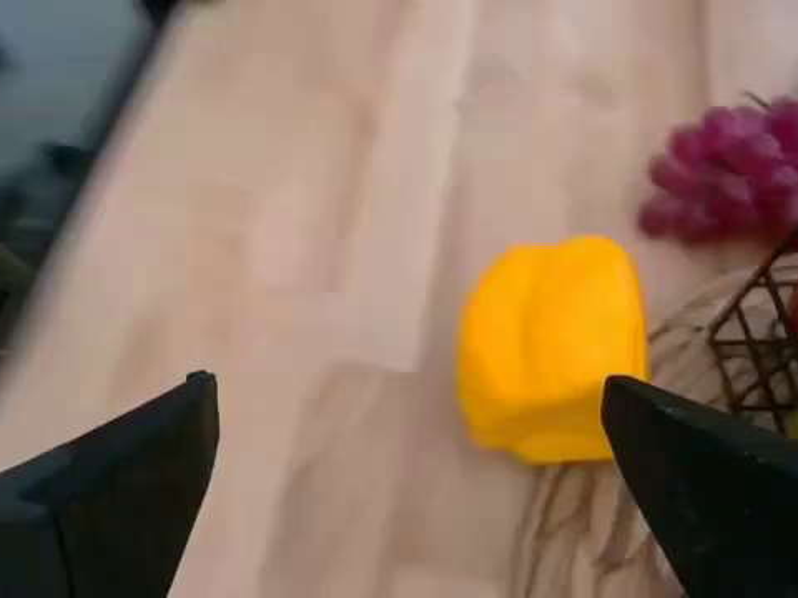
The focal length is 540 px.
- need width of the yellow pepper
In millimeters, please. Tell me briefly.
- Approximately 63 mm.
- What distance is the yellow pepper from the camera at (millimeters)? Tell me briefly.
- 184 mm or so.
